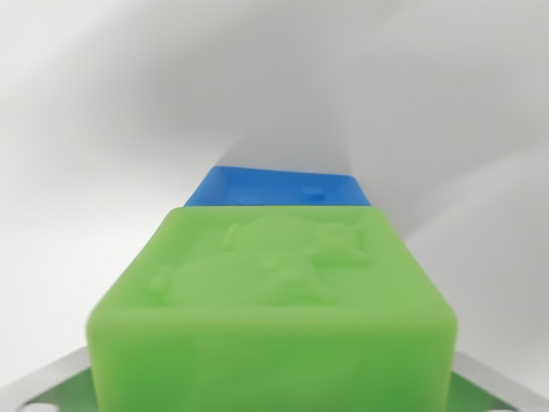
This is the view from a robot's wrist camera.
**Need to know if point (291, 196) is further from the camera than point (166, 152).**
No

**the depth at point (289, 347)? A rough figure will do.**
About 3 inches.

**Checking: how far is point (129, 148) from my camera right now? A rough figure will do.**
6 inches.

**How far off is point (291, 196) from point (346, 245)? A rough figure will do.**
Straight line: 2 inches.

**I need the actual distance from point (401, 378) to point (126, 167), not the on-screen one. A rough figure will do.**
roughly 5 inches

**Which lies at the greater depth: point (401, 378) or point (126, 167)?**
Point (126, 167) is further.

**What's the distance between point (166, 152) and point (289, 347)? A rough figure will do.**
About 4 inches apart.

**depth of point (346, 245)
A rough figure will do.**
It's 3 inches away.

